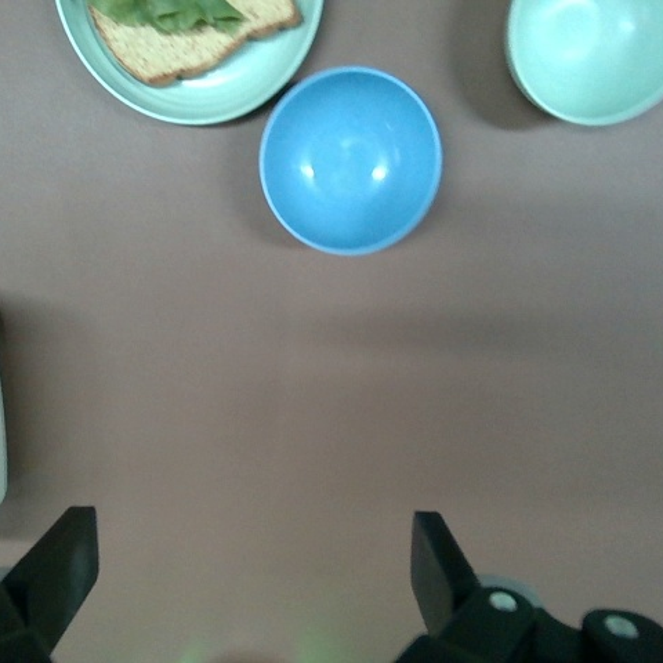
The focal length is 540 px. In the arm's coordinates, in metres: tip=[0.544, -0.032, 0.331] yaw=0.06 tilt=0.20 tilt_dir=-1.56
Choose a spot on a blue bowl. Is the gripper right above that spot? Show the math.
Blue bowl: at (350, 145)
Where the gripper would land: (281, 300)
Offset right in the image ~ 0.060 m
Offset up in the image ~ 0.133 m
Image right, in the arm's axes = (cos(yaw), sin(yaw)) = (cos(0.06), sin(0.06)) = (0.998, 0.060)
Image up, in the arm's axes = (-sin(yaw), cos(yaw)) = (-0.060, 0.998)
Move = offset right * image right + offset up * image up = 0.060 * (0.998, 0.060) + 0.133 * (-0.060, 0.998) = (0.052, 0.136) m
Target = tip + move = (0.544, -0.032) + (0.052, 0.136) = (0.596, 0.104) m
Length of the move = sqrt(0.052**2 + 0.136**2) = 0.146 m
Lined up (within 0.02 m)? 0.146 >= 0.02, so no
